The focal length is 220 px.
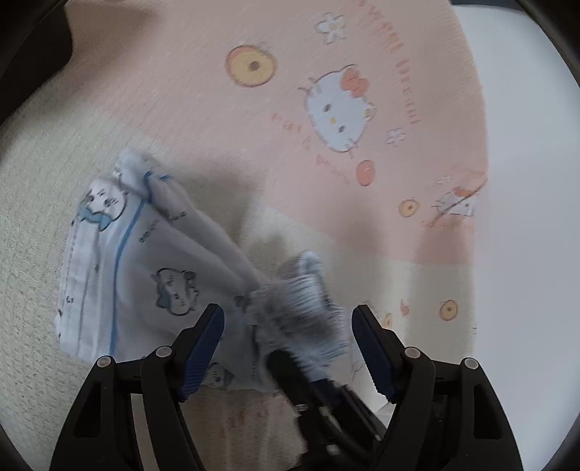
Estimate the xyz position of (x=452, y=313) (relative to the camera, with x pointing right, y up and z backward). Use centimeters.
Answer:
(45.8, -18.9, -47.0)

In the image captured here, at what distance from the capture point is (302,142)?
0.988 ft

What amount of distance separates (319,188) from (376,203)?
228 millimetres

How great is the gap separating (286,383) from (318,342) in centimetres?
2.9

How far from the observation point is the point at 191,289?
0.145 m

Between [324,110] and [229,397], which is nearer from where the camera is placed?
[229,397]

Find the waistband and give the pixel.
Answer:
(300, 296)

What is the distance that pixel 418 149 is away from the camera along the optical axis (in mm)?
436

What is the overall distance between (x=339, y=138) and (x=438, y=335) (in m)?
0.556

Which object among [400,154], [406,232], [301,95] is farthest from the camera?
[406,232]

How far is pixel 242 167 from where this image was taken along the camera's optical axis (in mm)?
218

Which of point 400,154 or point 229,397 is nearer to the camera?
point 229,397

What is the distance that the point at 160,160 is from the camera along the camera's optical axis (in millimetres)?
152

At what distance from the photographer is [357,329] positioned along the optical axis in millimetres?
99

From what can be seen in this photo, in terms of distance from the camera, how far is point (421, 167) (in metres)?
0.475

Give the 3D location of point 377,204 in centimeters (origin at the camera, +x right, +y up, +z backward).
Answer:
(21.4, 9.7, -49.0)

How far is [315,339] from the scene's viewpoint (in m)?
0.110

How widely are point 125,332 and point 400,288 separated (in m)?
0.600
